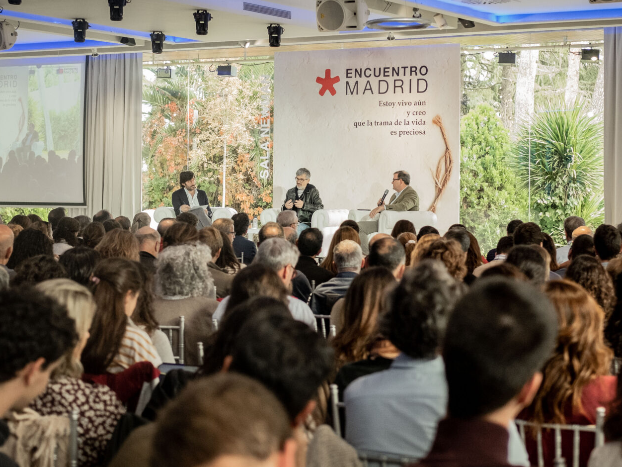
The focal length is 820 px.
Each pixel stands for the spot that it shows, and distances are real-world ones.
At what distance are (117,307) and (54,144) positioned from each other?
1072 centimetres

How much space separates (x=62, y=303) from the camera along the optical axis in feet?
7.80

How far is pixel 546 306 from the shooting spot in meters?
1.39

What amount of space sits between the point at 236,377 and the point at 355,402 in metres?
1.01

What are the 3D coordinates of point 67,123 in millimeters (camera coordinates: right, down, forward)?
(-3855, -1737, 12967)

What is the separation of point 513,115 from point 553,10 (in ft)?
10.4

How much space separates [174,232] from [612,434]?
13.0 ft

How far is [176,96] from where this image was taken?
15343mm

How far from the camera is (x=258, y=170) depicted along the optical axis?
14588 millimetres

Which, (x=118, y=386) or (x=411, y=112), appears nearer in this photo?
(x=118, y=386)

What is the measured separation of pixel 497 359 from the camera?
1.32 meters

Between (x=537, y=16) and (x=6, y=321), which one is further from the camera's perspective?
(x=537, y=16)

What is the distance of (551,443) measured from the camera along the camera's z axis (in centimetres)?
238

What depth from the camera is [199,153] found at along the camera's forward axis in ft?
48.4

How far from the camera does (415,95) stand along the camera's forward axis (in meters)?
11.1

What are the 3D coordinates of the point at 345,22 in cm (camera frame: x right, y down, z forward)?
(35, -211, 816)

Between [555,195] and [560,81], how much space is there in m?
1.92

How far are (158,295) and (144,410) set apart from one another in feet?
5.45

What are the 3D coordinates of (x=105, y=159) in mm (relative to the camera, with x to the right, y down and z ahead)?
(-3240, -1165, 12895)

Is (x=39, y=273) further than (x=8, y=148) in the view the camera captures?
No

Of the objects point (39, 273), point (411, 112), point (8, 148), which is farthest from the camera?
point (8, 148)

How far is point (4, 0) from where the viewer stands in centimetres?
903

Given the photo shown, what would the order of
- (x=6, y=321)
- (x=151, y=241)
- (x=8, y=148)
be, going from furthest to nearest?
(x=8, y=148), (x=151, y=241), (x=6, y=321)
